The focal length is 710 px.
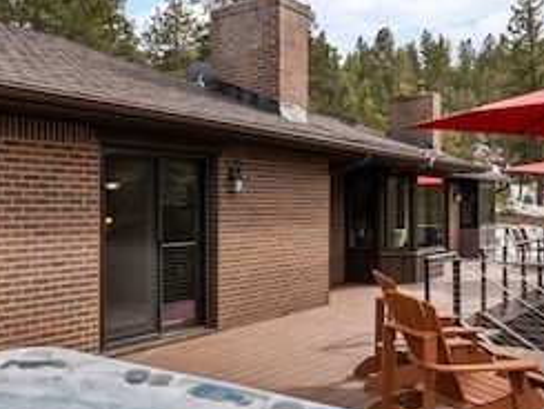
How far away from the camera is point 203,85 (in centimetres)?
1125

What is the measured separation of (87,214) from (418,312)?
3.31m

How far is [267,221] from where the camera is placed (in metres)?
8.98

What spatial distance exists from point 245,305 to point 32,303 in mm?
3203

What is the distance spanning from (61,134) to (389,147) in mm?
6189

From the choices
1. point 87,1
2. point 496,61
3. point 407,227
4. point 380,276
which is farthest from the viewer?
point 496,61

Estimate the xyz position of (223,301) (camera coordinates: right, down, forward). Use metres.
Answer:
(-0.58, 1.10, 8.05)

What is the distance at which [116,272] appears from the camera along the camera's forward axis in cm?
688

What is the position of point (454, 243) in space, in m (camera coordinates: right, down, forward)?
(3.90, 0.89, 16.59)

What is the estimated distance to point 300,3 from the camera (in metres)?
11.0

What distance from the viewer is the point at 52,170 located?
5.98 m

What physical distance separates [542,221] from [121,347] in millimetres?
29021

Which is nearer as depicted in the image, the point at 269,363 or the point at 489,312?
the point at 269,363

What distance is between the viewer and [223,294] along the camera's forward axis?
804cm

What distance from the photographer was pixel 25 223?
5.74 meters

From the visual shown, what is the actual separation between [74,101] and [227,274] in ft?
11.3

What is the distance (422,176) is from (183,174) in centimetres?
876

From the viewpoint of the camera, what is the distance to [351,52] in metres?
52.2

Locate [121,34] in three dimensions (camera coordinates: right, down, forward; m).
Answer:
(-5.21, -5.79, 24.00)

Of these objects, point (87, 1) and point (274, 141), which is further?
point (87, 1)

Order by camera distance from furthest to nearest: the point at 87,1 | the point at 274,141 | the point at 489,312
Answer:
the point at 87,1 > the point at 489,312 > the point at 274,141

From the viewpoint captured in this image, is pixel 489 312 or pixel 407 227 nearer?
pixel 489 312

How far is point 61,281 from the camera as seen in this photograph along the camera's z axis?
6.12 metres
